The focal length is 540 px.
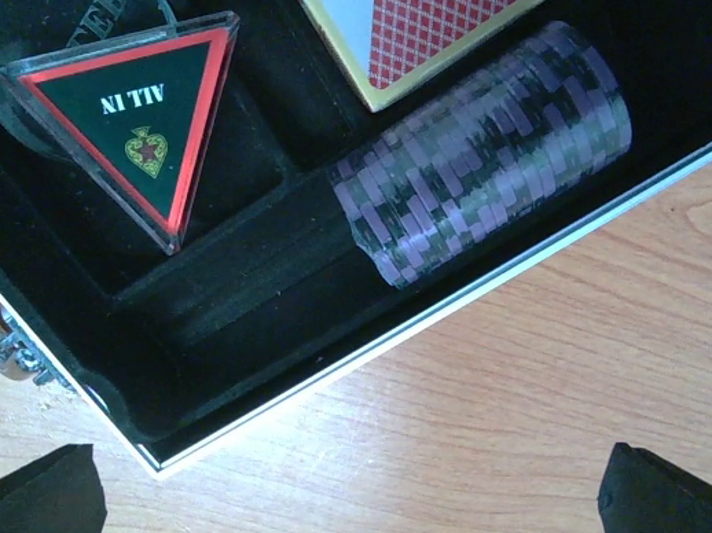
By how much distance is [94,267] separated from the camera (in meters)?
0.170

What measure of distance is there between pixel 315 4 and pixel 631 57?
8.7 cm

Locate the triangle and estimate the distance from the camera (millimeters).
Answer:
[140, 113], 154 millimeters

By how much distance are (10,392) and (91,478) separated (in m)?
0.141

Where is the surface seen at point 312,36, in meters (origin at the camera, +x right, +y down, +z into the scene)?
(-0.012, -0.064, 0.151)

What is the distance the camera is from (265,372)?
16.5cm

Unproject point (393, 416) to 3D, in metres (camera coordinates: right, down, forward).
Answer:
(0.014, 0.056, 0.200)

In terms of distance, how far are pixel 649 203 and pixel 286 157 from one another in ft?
0.391

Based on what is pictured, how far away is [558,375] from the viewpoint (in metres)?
0.195

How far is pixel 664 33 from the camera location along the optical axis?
136 mm

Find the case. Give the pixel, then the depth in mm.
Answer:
[452, 289], 153 mm

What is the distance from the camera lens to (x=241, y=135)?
165 millimetres

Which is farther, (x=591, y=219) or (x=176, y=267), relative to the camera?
(x=176, y=267)

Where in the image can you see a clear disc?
(58, 10)

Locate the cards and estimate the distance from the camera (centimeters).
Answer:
(457, 10), 13.9 centimeters

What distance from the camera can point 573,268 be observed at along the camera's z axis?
0.184 meters

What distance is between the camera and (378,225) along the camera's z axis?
0.135m

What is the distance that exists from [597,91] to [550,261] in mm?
71

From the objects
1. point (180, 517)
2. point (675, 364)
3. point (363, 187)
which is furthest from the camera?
point (180, 517)

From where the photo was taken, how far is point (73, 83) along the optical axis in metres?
0.151

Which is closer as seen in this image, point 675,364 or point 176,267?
point 176,267
